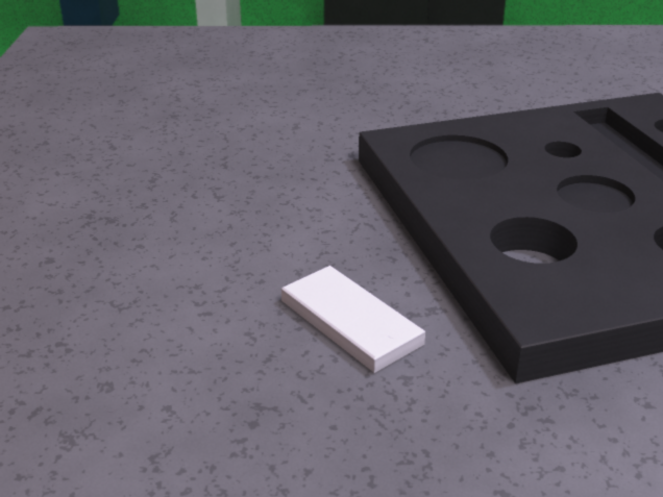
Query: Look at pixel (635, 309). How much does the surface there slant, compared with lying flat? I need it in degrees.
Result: 0
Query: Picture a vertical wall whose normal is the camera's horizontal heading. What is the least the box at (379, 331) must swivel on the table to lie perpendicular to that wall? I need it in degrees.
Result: 39
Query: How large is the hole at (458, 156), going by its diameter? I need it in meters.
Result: 0.052
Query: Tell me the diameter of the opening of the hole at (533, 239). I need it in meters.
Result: 0.039
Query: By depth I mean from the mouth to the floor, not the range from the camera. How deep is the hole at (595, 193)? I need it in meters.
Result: 0.005
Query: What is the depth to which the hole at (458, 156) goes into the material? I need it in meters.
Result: 0.004
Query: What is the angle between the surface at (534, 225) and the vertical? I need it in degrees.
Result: 0
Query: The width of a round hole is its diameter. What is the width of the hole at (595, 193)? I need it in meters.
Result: 0.037
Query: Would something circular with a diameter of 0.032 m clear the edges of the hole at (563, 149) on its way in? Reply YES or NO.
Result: NO.
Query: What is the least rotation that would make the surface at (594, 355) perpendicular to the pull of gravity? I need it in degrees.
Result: 90
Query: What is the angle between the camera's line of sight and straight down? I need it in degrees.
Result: 57
